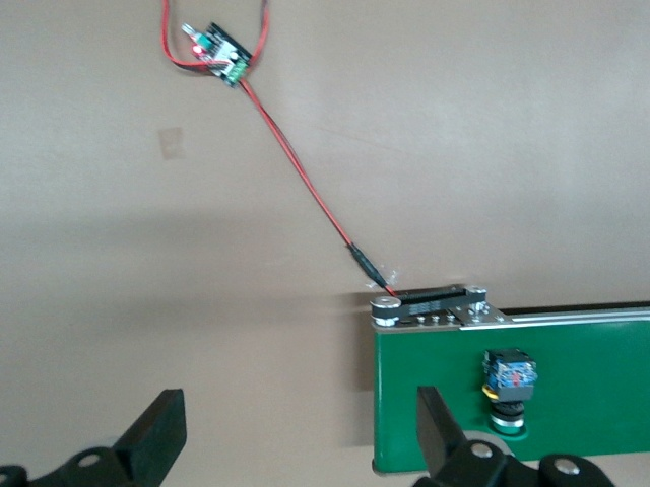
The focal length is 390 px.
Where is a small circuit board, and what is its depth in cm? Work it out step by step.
Pixel: (215, 48)
Edges: (204, 61), (228, 34)
Apparent size = √((228 − 204)² + (61 − 34)²) = 36 px
Real size ≈ 3.3 cm
Distance from the camera = focal length × real size / apparent size = 390 × 3.3 / 36 = 35.8 cm
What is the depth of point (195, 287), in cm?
40.9
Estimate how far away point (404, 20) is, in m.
0.37
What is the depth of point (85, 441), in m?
0.43
